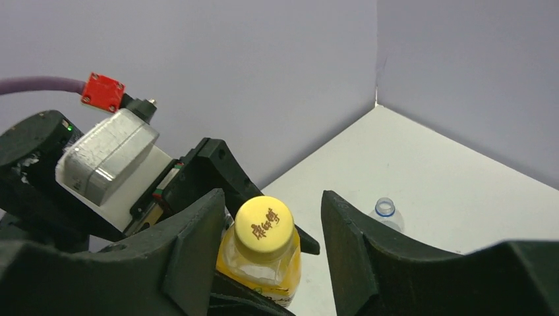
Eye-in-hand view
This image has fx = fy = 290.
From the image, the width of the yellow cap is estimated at 2.8 cm.
